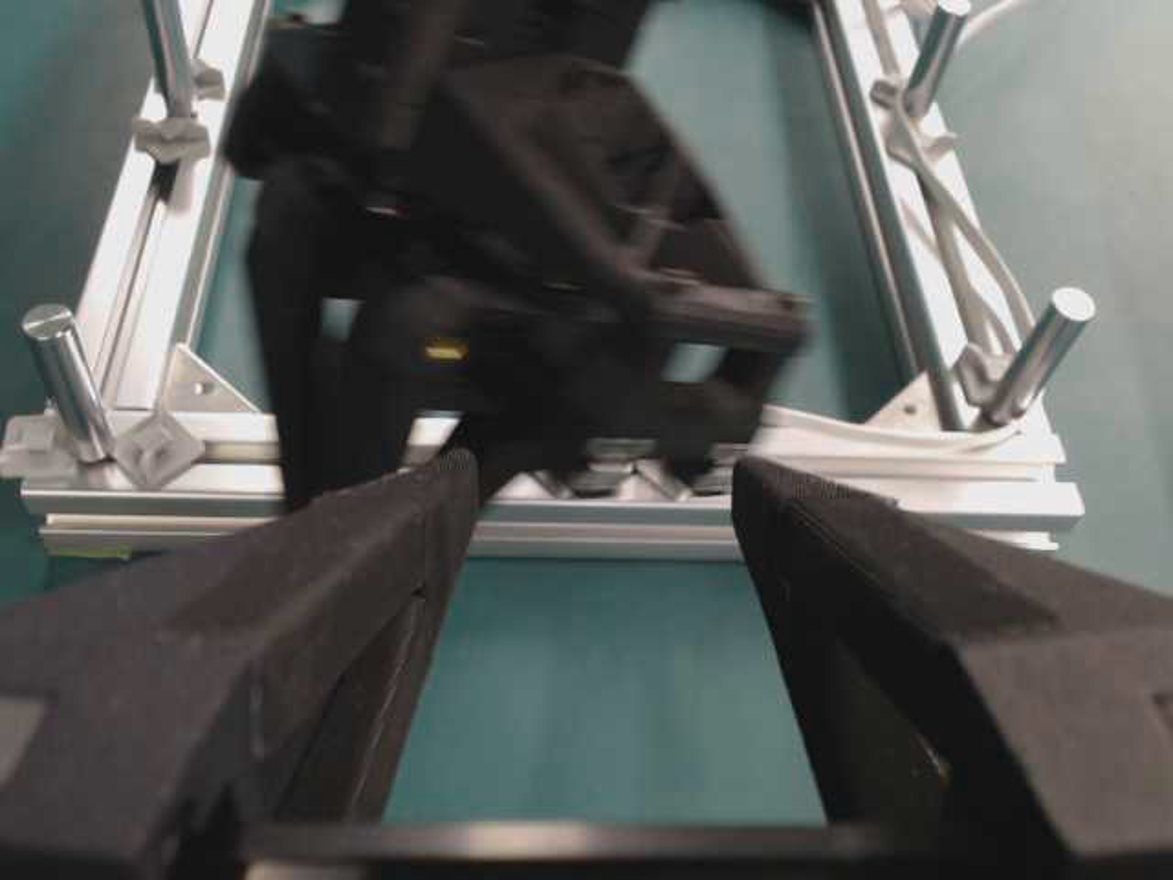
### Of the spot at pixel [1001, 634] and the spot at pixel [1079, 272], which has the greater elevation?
The spot at pixel [1001, 634]

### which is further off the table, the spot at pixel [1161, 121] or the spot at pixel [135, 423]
The spot at pixel [135, 423]

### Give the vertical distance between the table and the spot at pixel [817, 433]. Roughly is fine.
0.03m

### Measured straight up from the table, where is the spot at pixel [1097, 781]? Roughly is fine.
0.25m

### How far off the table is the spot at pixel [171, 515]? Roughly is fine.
0.02m

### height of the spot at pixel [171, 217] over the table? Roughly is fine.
0.02m

